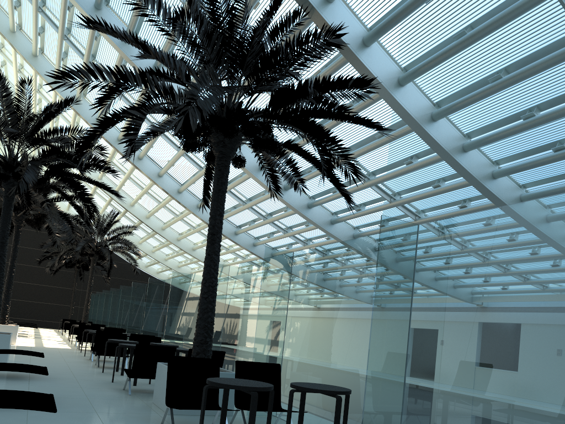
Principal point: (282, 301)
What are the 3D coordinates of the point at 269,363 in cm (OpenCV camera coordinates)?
(-18, 88, 685)

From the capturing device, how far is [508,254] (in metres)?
4.19

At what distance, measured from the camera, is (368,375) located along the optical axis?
4.91m

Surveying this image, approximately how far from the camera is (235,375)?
6.55 m

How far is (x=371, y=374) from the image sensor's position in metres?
4.92

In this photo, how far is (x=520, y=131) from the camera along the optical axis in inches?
335

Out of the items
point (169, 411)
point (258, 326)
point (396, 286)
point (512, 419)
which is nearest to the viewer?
point (512, 419)

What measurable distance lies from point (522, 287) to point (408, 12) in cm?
563

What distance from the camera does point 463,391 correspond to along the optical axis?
443cm

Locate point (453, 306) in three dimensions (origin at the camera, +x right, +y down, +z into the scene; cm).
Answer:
(166, 4, 467)

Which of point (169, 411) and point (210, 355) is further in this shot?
point (210, 355)

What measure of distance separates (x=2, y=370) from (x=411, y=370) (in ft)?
16.7

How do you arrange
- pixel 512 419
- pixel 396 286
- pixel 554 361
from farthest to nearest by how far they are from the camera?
pixel 396 286 → pixel 512 419 → pixel 554 361

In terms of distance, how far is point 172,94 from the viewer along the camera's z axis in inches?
294

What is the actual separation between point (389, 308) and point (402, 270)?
448 millimetres

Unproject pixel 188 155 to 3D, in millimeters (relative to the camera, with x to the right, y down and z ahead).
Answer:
(-3193, -4968, 16423)

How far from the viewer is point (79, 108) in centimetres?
1761

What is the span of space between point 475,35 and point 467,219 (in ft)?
14.2

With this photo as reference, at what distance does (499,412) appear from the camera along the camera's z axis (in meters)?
4.07

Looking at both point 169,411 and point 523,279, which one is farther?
point 169,411

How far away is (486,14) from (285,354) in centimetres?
605

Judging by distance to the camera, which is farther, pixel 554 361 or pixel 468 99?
pixel 468 99

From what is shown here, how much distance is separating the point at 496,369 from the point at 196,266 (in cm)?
2823
